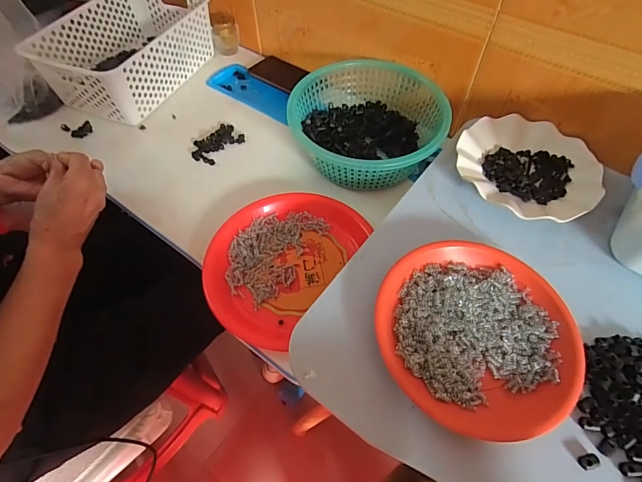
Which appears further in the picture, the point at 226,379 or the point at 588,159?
the point at 226,379

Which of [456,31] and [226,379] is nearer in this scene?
[456,31]

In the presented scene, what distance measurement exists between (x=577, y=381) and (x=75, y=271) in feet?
1.761

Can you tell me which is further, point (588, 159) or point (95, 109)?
point (95, 109)

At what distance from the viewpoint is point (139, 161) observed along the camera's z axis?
24.11 inches

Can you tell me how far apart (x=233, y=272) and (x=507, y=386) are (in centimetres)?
33.8

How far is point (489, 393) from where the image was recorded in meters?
0.352

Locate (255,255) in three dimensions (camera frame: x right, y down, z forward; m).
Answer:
(-0.088, 0.020, 0.506)

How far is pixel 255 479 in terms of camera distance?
884mm

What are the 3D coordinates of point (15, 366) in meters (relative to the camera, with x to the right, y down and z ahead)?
(-0.288, 0.119, 0.351)

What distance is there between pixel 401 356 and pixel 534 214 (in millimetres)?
249

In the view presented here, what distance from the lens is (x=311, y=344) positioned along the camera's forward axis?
0.374 meters

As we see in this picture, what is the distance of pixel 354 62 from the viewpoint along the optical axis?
60.6 centimetres

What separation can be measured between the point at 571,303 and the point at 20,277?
59.4 cm

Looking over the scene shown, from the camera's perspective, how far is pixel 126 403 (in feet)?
1.750

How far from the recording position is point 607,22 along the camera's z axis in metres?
0.417

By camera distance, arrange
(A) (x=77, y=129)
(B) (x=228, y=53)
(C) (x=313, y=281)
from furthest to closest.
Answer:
(B) (x=228, y=53)
(A) (x=77, y=129)
(C) (x=313, y=281)

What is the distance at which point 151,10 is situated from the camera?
76.4 cm

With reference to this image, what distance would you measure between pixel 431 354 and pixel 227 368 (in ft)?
2.477

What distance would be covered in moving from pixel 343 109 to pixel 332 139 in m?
0.091

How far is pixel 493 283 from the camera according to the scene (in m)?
0.401

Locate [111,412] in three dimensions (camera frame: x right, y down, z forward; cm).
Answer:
(-29.1, 23.8, 51.6)

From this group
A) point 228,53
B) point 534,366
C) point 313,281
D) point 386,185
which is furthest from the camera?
point 228,53
